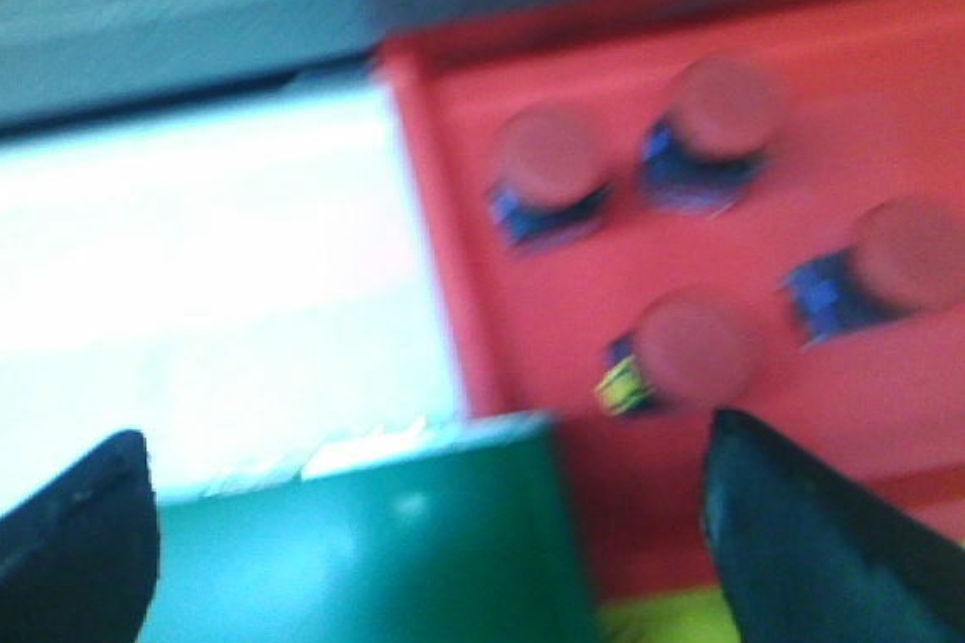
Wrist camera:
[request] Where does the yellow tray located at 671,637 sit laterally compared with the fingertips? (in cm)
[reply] Right: 8.6 cm
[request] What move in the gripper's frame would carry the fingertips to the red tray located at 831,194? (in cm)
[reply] Right: 16.5 cm; down: 2.7 cm; forward: 23.7 cm
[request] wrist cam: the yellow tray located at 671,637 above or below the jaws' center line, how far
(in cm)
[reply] Down: 16.5 cm
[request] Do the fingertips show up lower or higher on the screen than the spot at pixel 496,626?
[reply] Higher
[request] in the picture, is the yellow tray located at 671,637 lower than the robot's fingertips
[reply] Yes
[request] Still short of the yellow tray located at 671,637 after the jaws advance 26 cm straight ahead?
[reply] No
